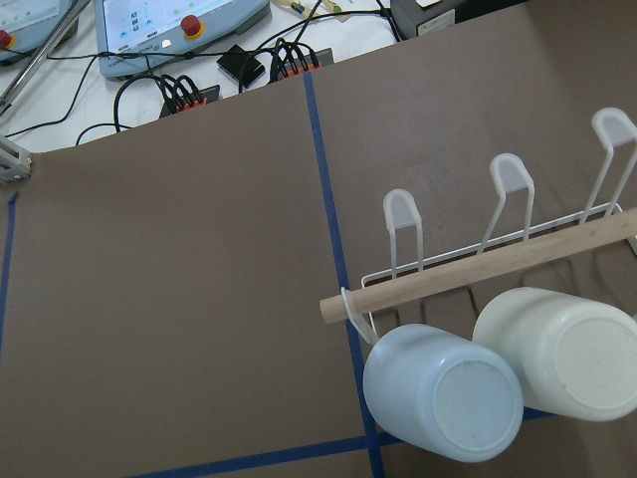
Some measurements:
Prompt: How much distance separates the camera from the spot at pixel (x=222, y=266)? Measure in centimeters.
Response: The depth is 48 centimeters.

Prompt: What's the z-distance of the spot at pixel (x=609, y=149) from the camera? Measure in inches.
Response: Around 10 inches.

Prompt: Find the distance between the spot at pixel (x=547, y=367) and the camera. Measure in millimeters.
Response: That's 222 millimeters.

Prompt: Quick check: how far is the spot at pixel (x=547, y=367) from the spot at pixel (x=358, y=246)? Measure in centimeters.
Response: Roughly 24 centimeters in a straight line.

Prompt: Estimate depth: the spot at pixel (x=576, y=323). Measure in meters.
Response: 0.23 meters or so.

